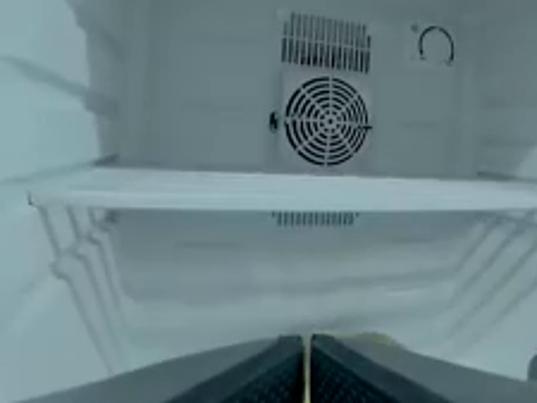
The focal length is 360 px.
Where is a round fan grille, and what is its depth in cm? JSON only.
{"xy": [321, 118], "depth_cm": 32.8}
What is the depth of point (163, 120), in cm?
29.7
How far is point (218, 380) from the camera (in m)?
0.076
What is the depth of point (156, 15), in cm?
28.9
